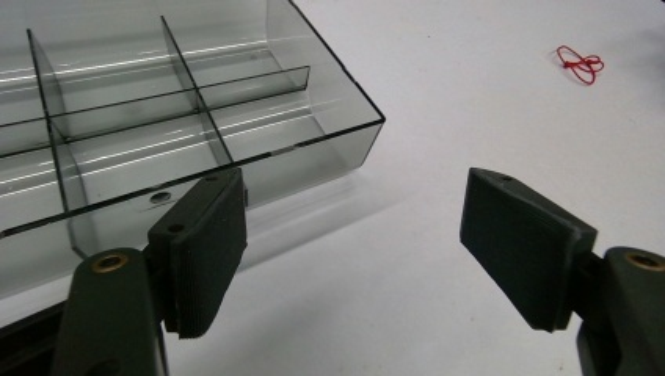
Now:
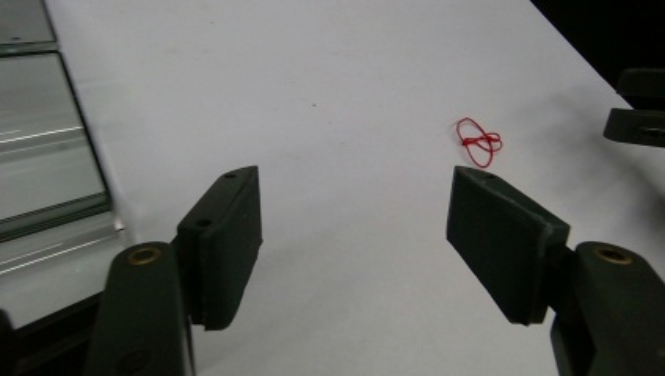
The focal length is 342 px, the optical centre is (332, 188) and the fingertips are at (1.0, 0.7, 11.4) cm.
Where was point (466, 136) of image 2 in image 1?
[567, 60]
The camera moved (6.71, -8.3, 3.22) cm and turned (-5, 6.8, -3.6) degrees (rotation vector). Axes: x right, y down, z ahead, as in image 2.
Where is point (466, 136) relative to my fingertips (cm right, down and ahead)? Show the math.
In image 1: (567, 60)
Lens distortion: small
Without the rotation = (567, 60) rotated by (5, -6.8, 3.6) degrees = (526, 49)
Shift in y = 49 - 136 = -87 px
Pixels from centre = 49 - 188 = -139 px
Depth = (focal length * move down - pixels from centre * move ahead) / shift = (342 * (-8.3) - (-139) * 3.22) / (-87) = (-2838.6 - (-447.58)) / (-87) = -2391.02 / (-87) = 27.5 cm
Right of the camera = (x - centre x) * depth / focal length = (466 - 332) * 27.5 / 342 = 10.8 cm
Down from the camera = (y - centre y) * depth / focal length = (136 - 188) * 27.5 / 342 = -4.2 cm
Offset = (right, down, depth) - fingertips = (10.8, -4.2, 27.5) - (1.0, 0.7, 11.4) = (9.8, -4.9, 16.1) cm
Between the fingers? no
